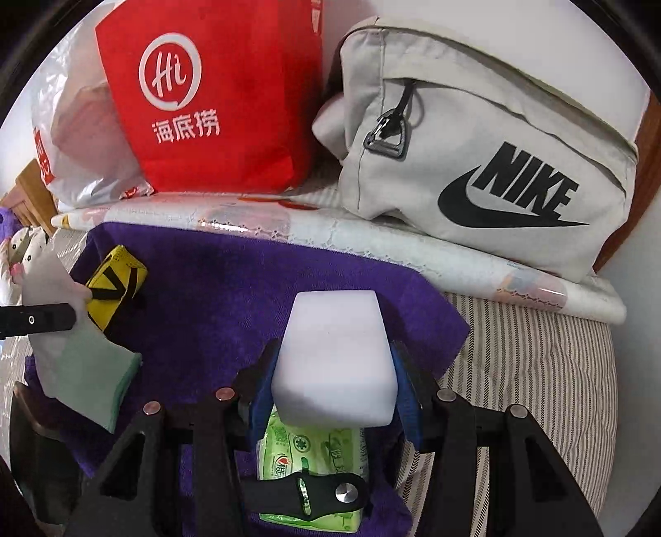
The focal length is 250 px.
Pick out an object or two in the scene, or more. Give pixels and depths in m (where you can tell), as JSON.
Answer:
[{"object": "red paper bag", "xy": [215, 95], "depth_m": 0.158}, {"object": "grey Nike bag", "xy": [475, 149], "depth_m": 0.139}, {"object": "white plastic bag", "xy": [79, 136]}, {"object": "white roll", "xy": [372, 240], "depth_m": 0.176}, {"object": "white sponge block", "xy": [335, 355], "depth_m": 0.104}, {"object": "green tissue pack", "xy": [314, 459], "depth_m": 0.100}]

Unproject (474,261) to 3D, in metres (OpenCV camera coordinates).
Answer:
(0.105, -0.014, 0.171)

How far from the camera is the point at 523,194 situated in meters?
0.142

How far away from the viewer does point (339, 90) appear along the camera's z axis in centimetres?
21.2

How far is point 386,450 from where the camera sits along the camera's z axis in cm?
10.5

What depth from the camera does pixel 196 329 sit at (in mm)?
169

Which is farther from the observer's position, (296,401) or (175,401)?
(175,401)

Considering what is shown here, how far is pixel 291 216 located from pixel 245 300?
73mm

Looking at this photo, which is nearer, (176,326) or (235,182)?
(176,326)

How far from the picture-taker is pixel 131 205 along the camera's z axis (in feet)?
0.690

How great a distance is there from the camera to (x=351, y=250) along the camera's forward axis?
0.563ft

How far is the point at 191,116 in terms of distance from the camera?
17.6 centimetres

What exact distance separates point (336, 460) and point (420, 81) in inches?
9.30

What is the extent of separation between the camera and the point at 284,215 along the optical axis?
0.625 ft

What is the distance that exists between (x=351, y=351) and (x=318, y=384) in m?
0.021

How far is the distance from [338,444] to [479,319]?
0.487 ft

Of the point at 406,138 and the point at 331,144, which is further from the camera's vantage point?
the point at 331,144

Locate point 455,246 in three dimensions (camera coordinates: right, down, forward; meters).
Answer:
(0.092, -0.026, 0.179)
